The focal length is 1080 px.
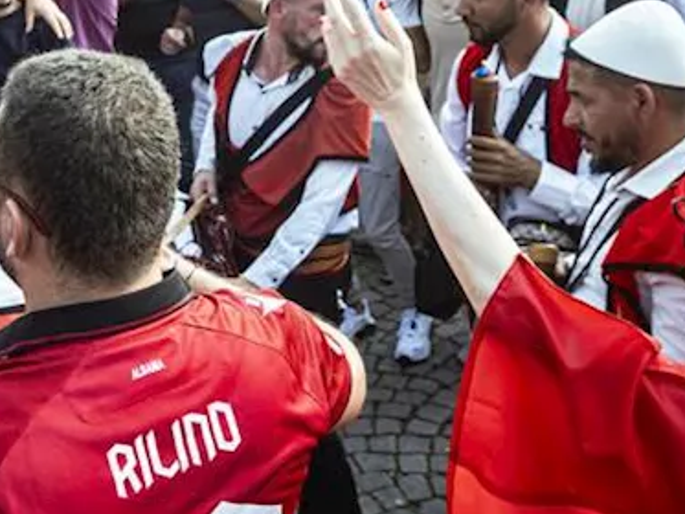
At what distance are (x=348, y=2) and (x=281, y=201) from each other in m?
1.71

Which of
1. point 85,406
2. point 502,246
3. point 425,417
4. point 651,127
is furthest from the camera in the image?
point 425,417

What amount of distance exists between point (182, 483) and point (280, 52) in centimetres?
242

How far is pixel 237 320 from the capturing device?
1.88 metres

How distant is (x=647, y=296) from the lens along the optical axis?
275 centimetres

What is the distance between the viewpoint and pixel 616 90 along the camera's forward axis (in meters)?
2.82

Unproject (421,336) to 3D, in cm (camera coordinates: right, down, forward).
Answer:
(32, 35, 527)

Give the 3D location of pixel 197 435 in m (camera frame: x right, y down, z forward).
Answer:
(-0.23, 0.28, 1.71)

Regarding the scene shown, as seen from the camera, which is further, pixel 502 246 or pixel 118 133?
pixel 502 246

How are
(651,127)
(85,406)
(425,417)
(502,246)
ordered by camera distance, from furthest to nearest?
(425,417), (651,127), (502,246), (85,406)

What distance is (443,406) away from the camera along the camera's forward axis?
4930 mm

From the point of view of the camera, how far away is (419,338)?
5.26 m

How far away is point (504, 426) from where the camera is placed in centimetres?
210

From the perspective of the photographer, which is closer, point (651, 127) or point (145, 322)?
point (145, 322)

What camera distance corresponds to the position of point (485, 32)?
13.1 ft

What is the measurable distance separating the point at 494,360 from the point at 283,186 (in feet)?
6.10

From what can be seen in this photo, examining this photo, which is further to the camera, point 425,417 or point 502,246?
point 425,417

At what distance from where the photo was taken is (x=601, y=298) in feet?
9.53

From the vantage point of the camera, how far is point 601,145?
291cm

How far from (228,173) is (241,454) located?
7.54ft

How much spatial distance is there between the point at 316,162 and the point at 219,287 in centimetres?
170

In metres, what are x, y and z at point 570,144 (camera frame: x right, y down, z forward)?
(0.74, -0.40, 3.89)

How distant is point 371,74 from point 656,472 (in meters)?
0.84
